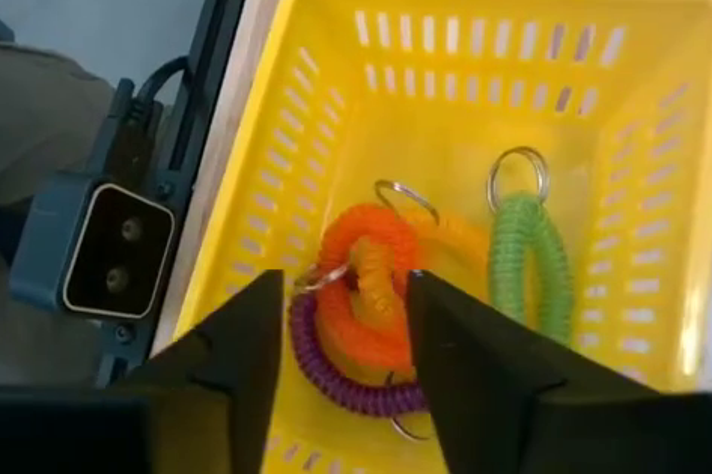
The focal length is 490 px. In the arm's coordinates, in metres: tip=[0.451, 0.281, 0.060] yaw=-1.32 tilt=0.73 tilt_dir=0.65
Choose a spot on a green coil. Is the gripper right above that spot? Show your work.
Green coil: pixel (524, 227)
Going straight down, the gripper lands at: (381, 307)
Offset right in the image: about 0.043 m
Offset up in the image: about 0.022 m
Image right, in the arm's axes = (cos(yaw), sin(yaw)) = (cos(-1.32), sin(-1.32)) = (0.248, -0.969)
Image up, in the arm's axes = (-sin(yaw), cos(yaw)) = (0.969, 0.248)
Move = offset right * image right + offset up * image up = 0.043 * (0.248, -0.969) + 0.022 * (0.969, 0.248) = (0.032, -0.036) m
New position = tip + move = (0.451, 0.281) + (0.032, -0.036) = (0.483, 0.245) m
Distance to move = sqrt(0.032^2 + (-0.036)^2) = 0.048 m
Lined up (within 0.02 m)? 0.048 >= 0.02, so no
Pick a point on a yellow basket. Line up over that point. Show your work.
Yellow basket: pixel (429, 69)
Going straight down, the gripper lands at: (381, 307)
Offset right in the image: about 0.021 m
Offset up in the image: about 0.077 m
Image right, in the arm's axes = (cos(yaw), sin(yaw)) = (cos(-1.32), sin(-1.32)) = (0.248, -0.969)
Image up, in the arm's axes = (-sin(yaw), cos(yaw)) = (0.969, 0.248)
Move = offset right * image right + offset up * image up = 0.021 * (0.248, -0.969) + 0.077 * (0.969, 0.248) = (0.080, -0.001) m
New position = tip + move = (0.451, 0.281) + (0.080, -0.001) = (0.531, 0.280) m
Distance to move = sqrt(0.080^2 + (-0.001)^2) = 0.080 m
Already lined up (within 0.02 m)? 0.080 >= 0.02, so no
